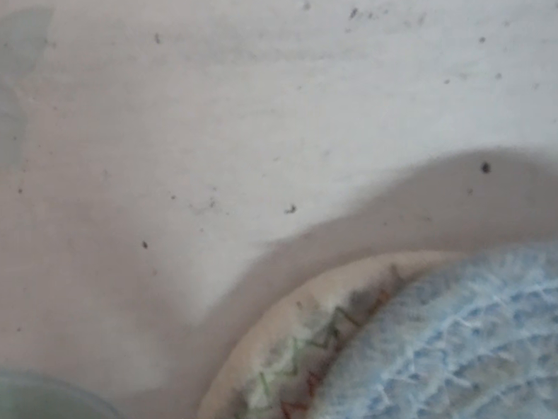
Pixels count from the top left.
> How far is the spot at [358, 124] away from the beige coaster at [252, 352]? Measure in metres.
Approximately 0.049 metres.
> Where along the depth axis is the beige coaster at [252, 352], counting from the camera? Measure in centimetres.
Approximately 10.3 centimetres.
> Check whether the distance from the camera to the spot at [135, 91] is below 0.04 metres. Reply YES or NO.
NO.
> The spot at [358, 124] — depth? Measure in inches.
Approximately 4.3 inches.
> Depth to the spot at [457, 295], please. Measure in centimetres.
Approximately 10.6 centimetres.
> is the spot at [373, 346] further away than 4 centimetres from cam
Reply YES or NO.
YES.
